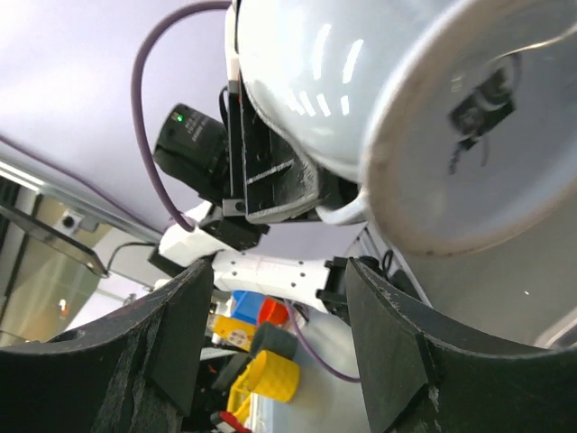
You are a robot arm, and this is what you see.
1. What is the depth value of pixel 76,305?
3618 mm
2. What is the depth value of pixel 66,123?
707 mm
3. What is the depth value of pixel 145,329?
79 mm
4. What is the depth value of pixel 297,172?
166 mm
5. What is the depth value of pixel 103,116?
698 mm
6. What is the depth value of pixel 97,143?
726 mm
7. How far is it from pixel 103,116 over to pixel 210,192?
512 mm
